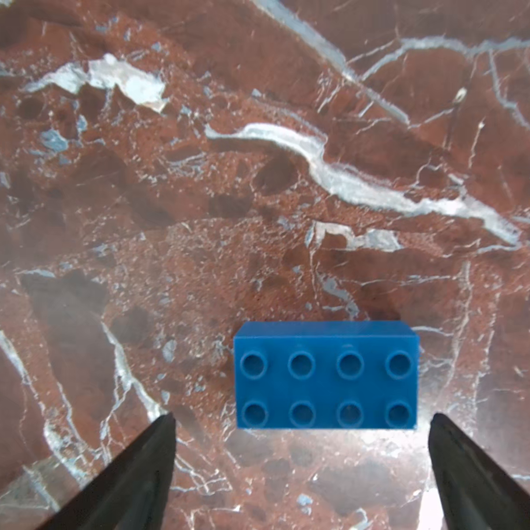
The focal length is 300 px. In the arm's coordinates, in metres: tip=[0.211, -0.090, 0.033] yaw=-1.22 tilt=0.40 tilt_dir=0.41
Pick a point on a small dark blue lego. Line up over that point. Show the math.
Small dark blue lego: at (318, 374)
Where the gripper would land: (298, 424)
Offset right in the picture ≈ 0.007 m
Offset up in the picture ≈ 0.016 m
Picture right, in the arm's axes = (cos(yaw), sin(yaw)) = (cos(-1.22), sin(-1.22)) = (0.344, -0.939)
Picture up, in the arm's axes = (-sin(yaw), cos(yaw)) = (0.939, 0.344)
Move = offset right × picture right + offset up × picture up = 0.007 × (0.344, -0.939) + 0.016 × (0.939, 0.344) = (0.017, -0.001) m
Goal = tip + move = (0.211, -0.090) + (0.017, -0.001) = (0.228, -0.091) m
Distance to move = √(0.017² + (-0.001)²) = 0.017 m
Already lined up (within 0.02 m)? 0.017 < 0.02, so yes
